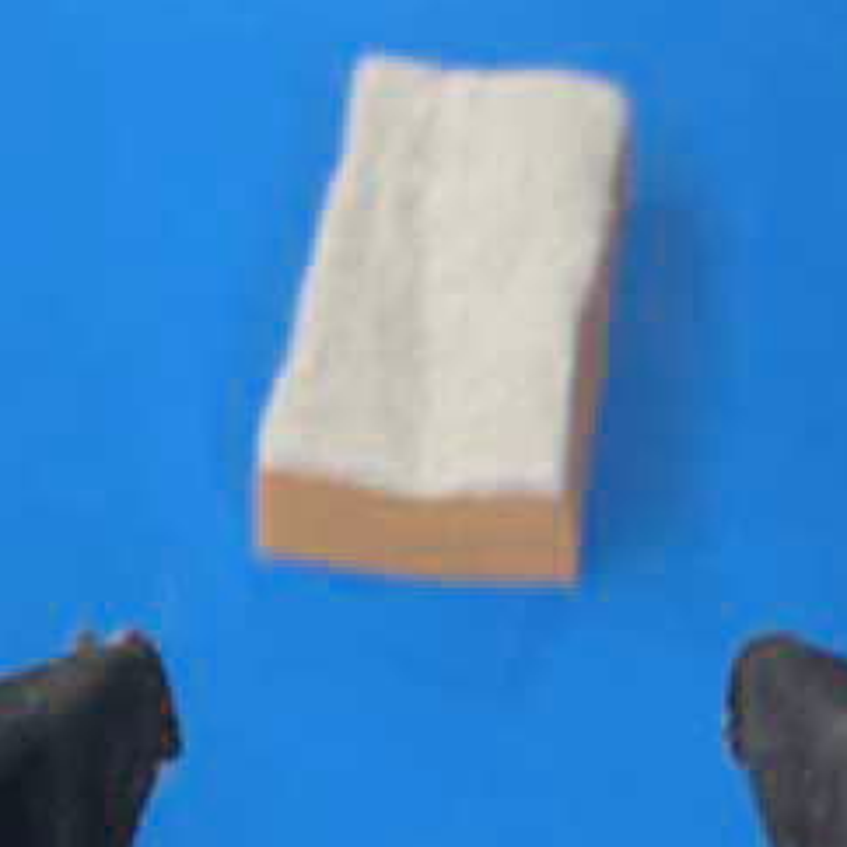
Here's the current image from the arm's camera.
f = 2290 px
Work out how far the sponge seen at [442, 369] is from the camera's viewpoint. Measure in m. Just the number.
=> 0.414
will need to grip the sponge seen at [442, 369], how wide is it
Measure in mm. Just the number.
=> 58
